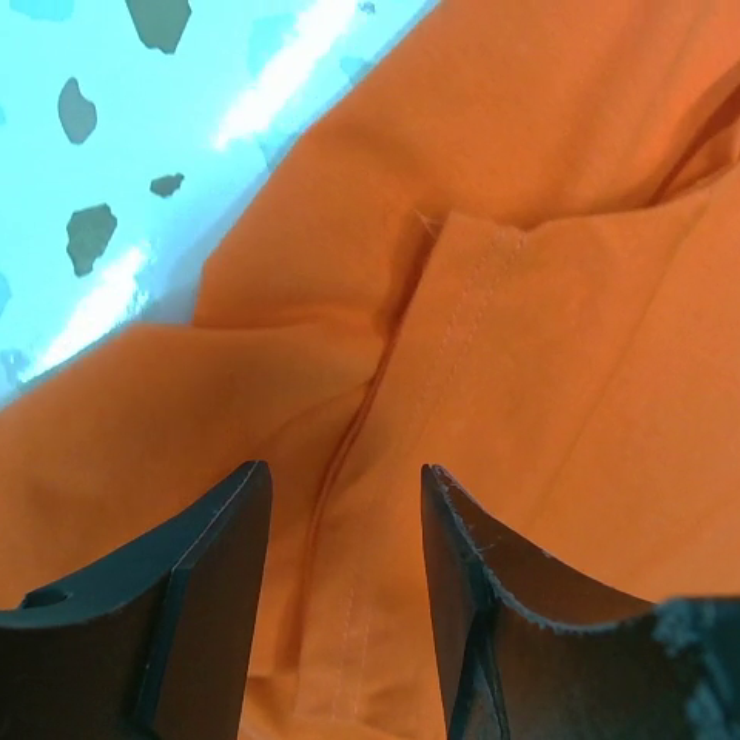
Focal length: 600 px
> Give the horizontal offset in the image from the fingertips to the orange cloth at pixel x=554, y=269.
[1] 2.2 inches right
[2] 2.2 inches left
1
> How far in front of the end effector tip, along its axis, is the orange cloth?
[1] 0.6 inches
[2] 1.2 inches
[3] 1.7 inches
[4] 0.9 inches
3
